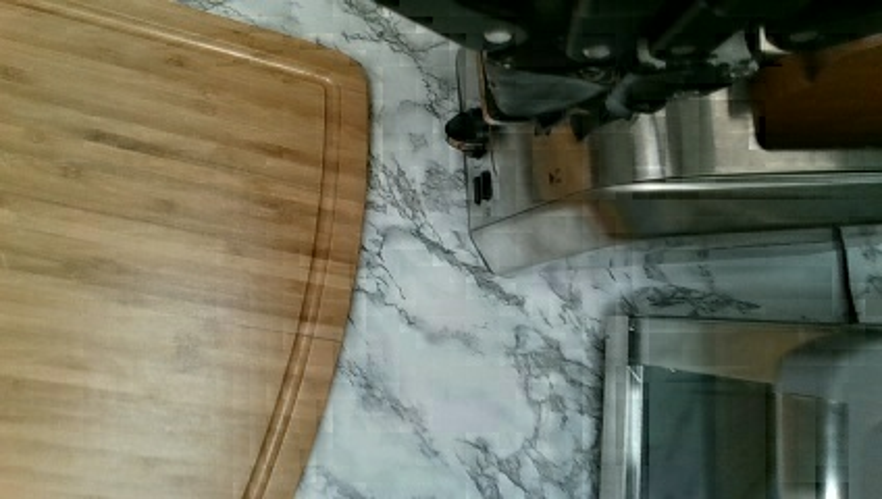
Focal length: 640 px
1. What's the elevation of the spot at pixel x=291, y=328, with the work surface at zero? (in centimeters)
1.7 centimetres
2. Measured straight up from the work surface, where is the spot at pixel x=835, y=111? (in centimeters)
19.5 centimetres
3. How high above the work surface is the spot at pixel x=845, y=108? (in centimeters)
19.8 centimetres
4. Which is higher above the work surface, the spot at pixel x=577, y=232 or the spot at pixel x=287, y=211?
the spot at pixel x=577, y=232
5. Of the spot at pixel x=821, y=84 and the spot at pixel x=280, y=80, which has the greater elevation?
the spot at pixel x=821, y=84
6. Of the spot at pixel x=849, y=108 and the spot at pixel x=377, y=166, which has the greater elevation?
the spot at pixel x=849, y=108
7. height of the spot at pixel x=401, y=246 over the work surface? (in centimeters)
0.0 centimetres
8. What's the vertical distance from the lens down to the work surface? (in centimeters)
38.9 centimetres
